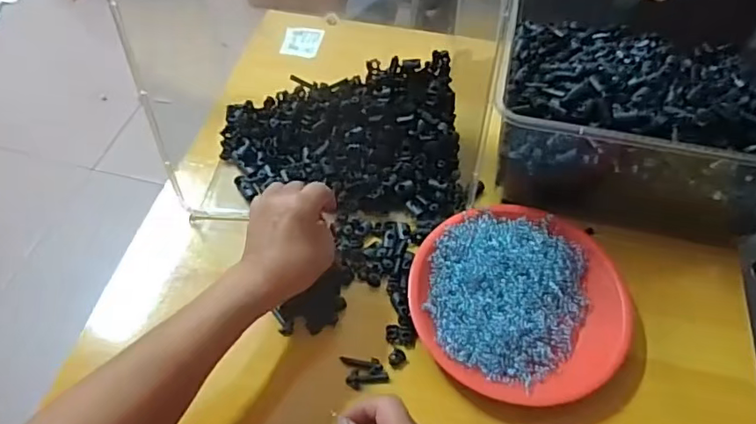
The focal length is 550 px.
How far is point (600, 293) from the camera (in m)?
0.489
